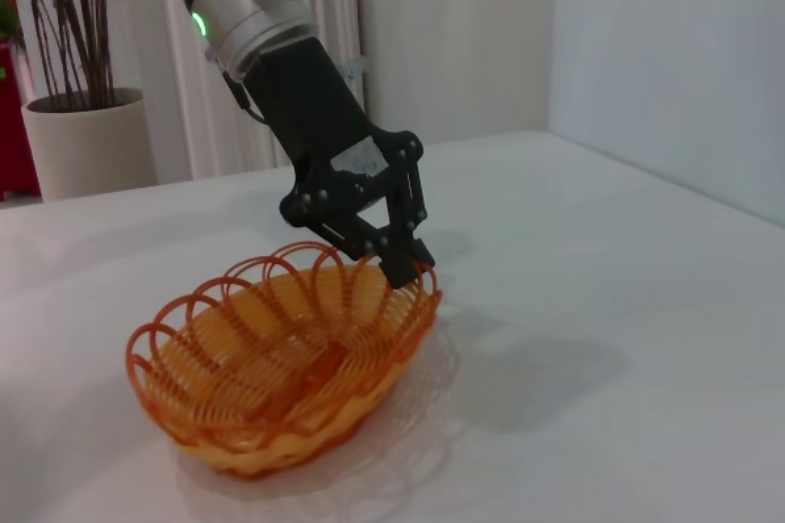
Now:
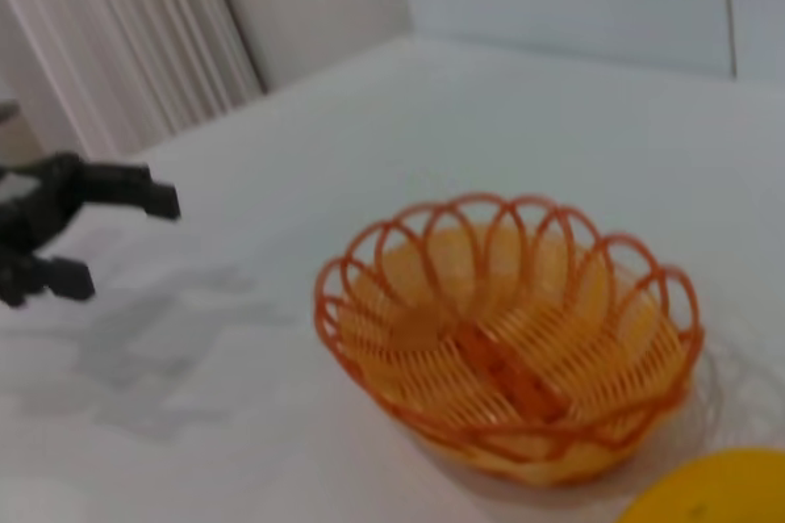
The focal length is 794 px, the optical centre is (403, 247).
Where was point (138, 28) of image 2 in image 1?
hidden
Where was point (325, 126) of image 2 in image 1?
[444, 192]
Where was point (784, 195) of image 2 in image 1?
out of view
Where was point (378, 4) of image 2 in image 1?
[509, 94]
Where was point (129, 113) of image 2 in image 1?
[242, 129]
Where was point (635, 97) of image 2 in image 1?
[766, 253]
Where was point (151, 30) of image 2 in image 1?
hidden
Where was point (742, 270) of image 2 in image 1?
out of view
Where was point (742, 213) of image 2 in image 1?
out of view
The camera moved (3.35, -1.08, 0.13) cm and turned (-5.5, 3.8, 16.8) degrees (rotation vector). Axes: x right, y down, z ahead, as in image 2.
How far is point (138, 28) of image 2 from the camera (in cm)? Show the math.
Match in image 1: hidden, so can't triangulate
Depth by eye ≈ 198.0 cm
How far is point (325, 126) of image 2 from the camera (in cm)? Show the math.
Match in image 1: (444, 192)
Lens distortion: small
Without the rotation = (444, 192) rotated by (5.5, -3.8, -16.8) degrees = (363, 114)
Disparity in x = 363 − 325 = 38 px
Pixels from centre = 363 − 403 = -40 px
Depth = (focal length × move right − pixels from centre × move ahead) ÷ disparity = (794 × 3.35 − (-40) × 0.13) ÷ 38 = (2659.9 − (-5.2)) ÷ 38 = 2665.1 ÷ 38 = 70.1 cm
